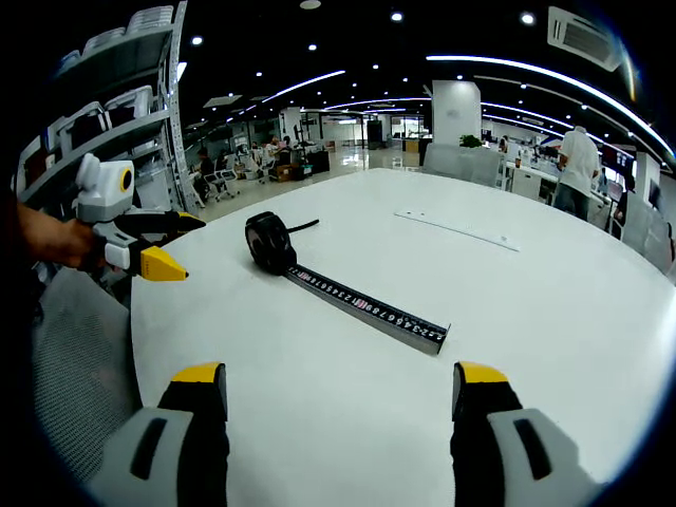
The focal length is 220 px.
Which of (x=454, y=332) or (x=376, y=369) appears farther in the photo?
(x=454, y=332)

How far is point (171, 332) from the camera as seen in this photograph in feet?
0.749

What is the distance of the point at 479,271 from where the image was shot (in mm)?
304

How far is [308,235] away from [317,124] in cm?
587.9

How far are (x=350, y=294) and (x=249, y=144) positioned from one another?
6.268 metres

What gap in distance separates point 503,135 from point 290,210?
22.504ft

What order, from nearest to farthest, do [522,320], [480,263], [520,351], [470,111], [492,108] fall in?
[520,351] < [522,320] < [480,263] < [470,111] < [492,108]

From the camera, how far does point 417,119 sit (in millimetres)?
4691

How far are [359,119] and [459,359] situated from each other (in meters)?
6.170

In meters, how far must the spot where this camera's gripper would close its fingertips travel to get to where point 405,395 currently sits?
0.084

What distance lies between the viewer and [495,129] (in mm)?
4374

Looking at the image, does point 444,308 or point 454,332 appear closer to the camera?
point 454,332

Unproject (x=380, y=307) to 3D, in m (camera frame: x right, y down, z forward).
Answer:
(0.043, 0.051, 0.240)

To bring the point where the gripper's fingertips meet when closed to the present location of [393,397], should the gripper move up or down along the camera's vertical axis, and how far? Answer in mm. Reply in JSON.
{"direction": "down", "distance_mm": 56}

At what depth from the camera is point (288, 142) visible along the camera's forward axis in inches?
194.97

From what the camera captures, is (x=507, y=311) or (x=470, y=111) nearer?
(x=507, y=311)

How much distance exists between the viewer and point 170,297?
11.51 inches

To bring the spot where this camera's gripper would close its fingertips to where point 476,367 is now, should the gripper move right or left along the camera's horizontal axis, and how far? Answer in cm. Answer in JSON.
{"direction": "right", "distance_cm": 6.4}

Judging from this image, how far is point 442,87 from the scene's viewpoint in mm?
3691

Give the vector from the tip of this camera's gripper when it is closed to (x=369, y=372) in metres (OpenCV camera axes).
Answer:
(0.021, 0.041, 0.063)

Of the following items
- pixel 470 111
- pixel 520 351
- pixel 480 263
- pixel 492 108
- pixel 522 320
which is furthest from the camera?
pixel 492 108

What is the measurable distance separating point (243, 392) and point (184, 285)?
0.248 meters

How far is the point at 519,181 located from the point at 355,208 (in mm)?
3255

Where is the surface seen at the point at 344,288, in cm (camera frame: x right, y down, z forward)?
(0.4, 3.4, 27.3)

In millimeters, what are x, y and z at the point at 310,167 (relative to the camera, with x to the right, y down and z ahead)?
(-688, -2031, 4495)

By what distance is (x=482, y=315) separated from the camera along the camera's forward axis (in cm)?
23.1

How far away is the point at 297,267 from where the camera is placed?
1.064ft
